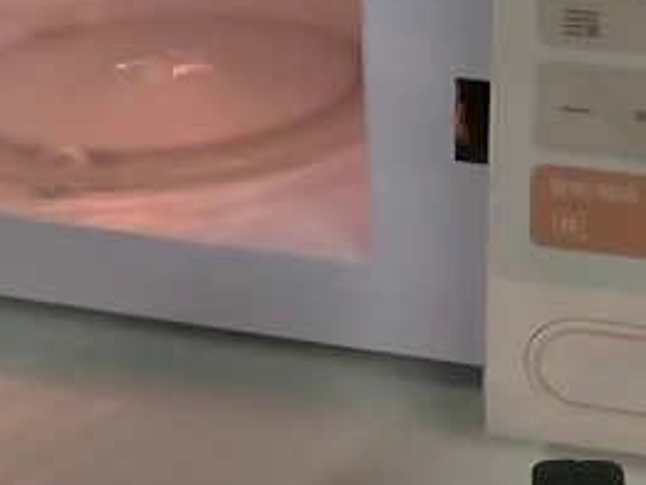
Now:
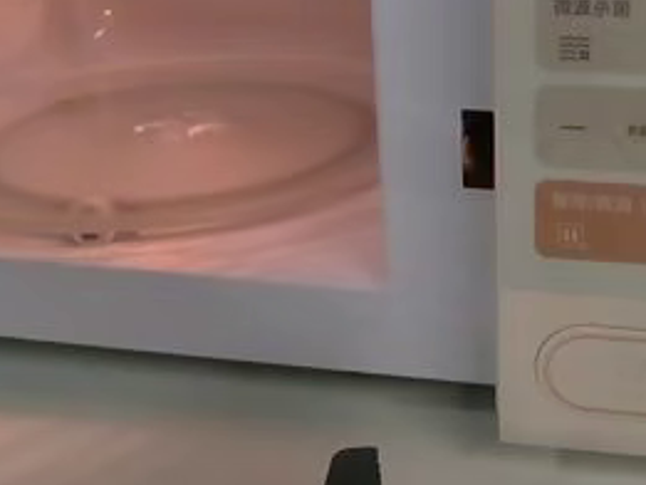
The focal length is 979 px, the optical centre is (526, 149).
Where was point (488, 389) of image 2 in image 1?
[476, 374]
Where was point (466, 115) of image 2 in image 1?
[461, 83]
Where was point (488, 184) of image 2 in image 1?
[482, 160]
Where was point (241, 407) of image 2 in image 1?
[217, 375]
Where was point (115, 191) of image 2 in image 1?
[89, 140]
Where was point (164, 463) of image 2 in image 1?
[133, 437]
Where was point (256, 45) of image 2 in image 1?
out of view
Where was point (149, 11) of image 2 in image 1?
out of view
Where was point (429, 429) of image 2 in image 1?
[413, 407]
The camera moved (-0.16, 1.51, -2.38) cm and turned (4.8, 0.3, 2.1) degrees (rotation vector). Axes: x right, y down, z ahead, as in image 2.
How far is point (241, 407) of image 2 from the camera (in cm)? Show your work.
Match in image 1: (217, 375)
Lens distortion: small
With the camera's turn undone = (217, 375) rotated by (-4.8, -0.3, -2.1) degrees = (214, 475)
Shift in y = 475 - 407 = 68 px
Pixels from centre = 475 - 149 = 326 px
Depth = (focal length * move down - pixels from centre * move ahead) / shift = (979 * 1.51 - 326 * (-2.38)) / 68 = (1478.29 - (-775.88)) / 68 = 2254.17 / 68 = 33.1 cm
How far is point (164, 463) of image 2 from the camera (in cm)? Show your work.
Match in image 1: (133, 437)
Lens distortion: small
With the camera's turn undone = (133, 437) rotated by (-4.8, -0.3, -2.1) degrees = (128, 544)
Shift in y = 544 - 463 = 81 px
Pixels from centre = 544 - 149 = 395 px
Depth = (focal length * move down - pixels from centre * move ahead) / shift = (979 * 1.51 - 395 * (-2.38)) / 81 = (1478.29 - (-940.1)) / 81 = 2418.39 / 81 = 29.9 cm
